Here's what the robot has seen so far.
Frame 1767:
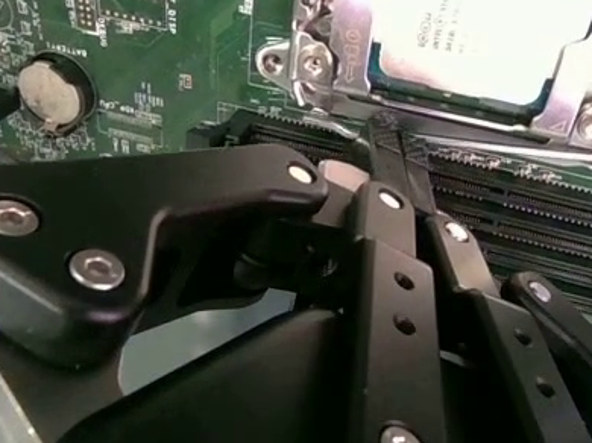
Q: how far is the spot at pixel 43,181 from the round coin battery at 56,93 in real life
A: Roughly 11 centimetres.
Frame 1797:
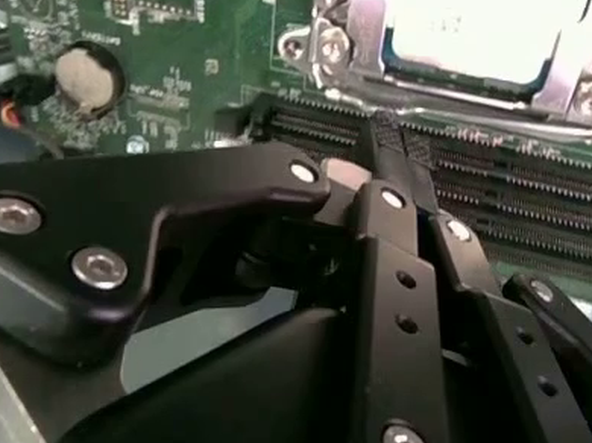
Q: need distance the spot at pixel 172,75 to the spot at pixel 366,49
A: 7 centimetres or so.
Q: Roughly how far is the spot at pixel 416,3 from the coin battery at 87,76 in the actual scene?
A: Estimated: 11 centimetres.
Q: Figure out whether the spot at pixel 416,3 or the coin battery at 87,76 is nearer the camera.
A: the spot at pixel 416,3
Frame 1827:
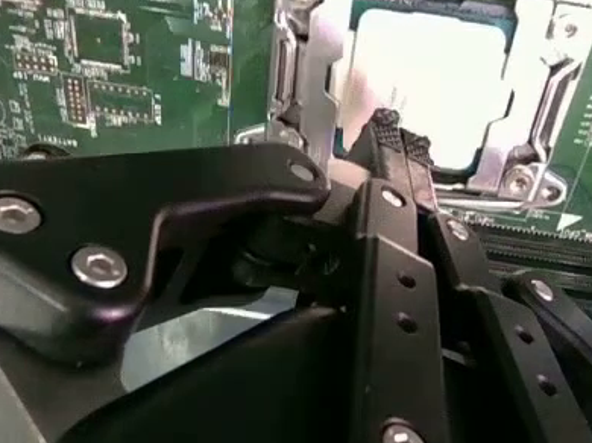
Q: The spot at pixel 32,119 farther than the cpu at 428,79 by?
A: Depth difference is 4 centimetres.
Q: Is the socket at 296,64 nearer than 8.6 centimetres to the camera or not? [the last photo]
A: Nope
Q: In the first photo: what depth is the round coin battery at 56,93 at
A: Approximately 18 centimetres.
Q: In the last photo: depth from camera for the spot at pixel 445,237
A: Depth: 12 centimetres.
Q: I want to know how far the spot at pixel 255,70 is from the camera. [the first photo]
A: Close to 16 centimetres.
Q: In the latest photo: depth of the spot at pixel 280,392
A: Somewhere near 7 centimetres.
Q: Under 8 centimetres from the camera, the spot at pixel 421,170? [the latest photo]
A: Nope
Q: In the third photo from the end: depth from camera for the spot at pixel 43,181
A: 8 centimetres.
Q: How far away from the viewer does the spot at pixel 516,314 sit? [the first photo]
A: Its depth is about 10 centimetres.
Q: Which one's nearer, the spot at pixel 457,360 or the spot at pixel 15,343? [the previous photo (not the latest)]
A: Closer: the spot at pixel 15,343
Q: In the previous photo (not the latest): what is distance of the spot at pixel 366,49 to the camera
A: Roughly 16 centimetres.
